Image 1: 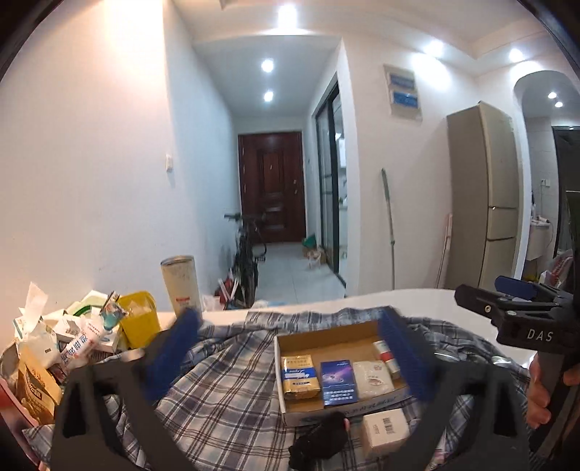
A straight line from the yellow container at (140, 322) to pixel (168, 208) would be 989 millimeters long.
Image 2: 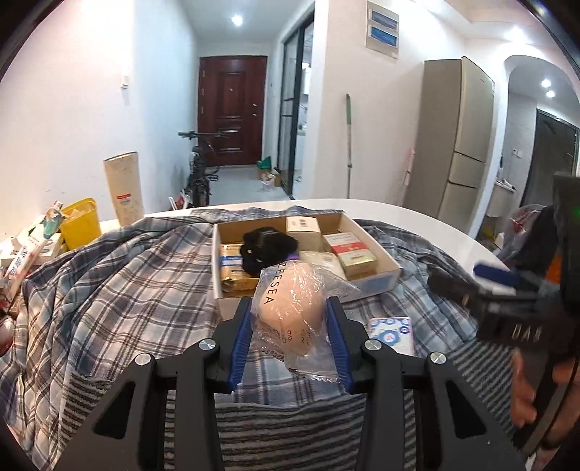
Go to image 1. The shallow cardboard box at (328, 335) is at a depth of 398 millimeters.
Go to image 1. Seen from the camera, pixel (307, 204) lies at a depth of 4108 millimeters.
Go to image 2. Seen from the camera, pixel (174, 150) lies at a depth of 2044 millimeters.
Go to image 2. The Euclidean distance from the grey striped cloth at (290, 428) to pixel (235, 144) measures 4234 millimeters.
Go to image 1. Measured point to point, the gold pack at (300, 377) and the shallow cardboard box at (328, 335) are 119 millimeters apart.
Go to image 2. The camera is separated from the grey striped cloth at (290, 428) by 120 millimeters.
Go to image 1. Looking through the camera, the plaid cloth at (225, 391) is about 290 millimeters away.
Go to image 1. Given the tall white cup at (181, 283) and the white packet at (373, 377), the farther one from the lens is the tall white cup.
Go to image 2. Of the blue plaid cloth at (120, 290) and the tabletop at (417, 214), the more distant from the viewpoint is the tabletop.
